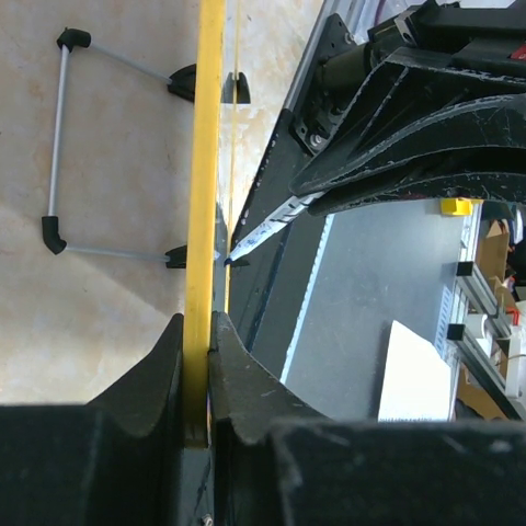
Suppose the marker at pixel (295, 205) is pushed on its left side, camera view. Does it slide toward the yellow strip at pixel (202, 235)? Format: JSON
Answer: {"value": "no"}
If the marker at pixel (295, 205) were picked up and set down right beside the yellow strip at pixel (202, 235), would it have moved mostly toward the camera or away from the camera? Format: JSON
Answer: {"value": "toward the camera"}
